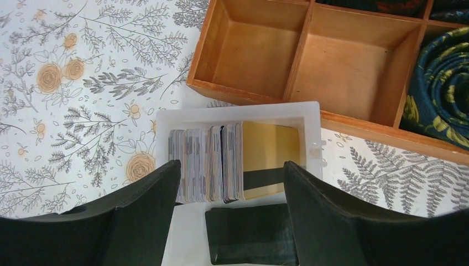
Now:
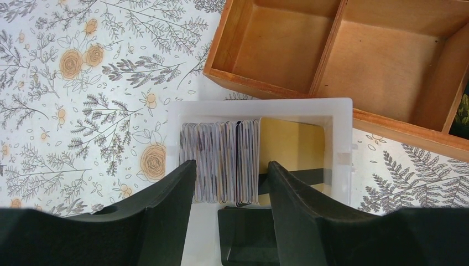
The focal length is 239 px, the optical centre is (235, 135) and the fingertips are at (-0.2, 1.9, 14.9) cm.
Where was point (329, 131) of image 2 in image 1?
[302, 131]
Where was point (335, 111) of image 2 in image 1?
[306, 114]
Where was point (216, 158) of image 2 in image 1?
[203, 160]
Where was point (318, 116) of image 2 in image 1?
[292, 119]
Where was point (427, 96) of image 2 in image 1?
[382, 97]
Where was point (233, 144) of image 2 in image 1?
[218, 147]
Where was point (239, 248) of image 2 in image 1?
[227, 246]
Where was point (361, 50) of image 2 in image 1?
[325, 59]
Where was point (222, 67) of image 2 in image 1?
[203, 77]
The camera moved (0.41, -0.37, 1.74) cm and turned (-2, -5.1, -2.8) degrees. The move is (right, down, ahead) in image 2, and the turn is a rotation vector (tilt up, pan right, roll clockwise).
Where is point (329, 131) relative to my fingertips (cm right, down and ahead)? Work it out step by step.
In image 1: (302, 131)
Lens distortion: small
Corrected for the turn = (302, 131) rotated by (2, 5.1, 2.8) degrees = (326, 126)
Shift in y = 126 - 131 = -5 px, too small to triangulate
Depth ≈ 14.3 cm
Right of the camera = (x - centre x) × depth / focal length = (329 - 235) × 14.3 / 239 = 5.6 cm
Down from the camera = (y - centre y) × depth / focal length = (131 - 135) × 14.3 / 239 = -0.2 cm
From the fingertips = (right, down, depth) - fingertips = (5.6, -0.2, 14.3) - (-0.2, 1.9, 14.9) = (5.8, -2.1, -0.6) cm
Would the fingertips close on that exact spot? no
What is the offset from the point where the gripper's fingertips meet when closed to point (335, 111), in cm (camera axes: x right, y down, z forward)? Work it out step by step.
In image 1: (306, 114)
Lens distortion: small
Corrected for the turn = (306, 114) rotated by (2, 5.1, 2.8) degrees = (331, 109)
Shift in x = 331 - 335 = -4 px, too small to triangulate
Depth ≈ 13.6 cm
Right of the camera = (x - centre x) × depth / focal length = (335 - 235) × 13.6 / 239 = 5.7 cm
Down from the camera = (y - centre y) × depth / focal length = (111 - 135) × 13.6 / 239 = -1.4 cm
From the fingertips = (right, down, depth) - fingertips = (5.7, -1.4, 13.6) - (-0.2, 1.9, 14.9) = (5.9, -3.3, -1.3) cm
Would the fingertips close on that exact spot? no
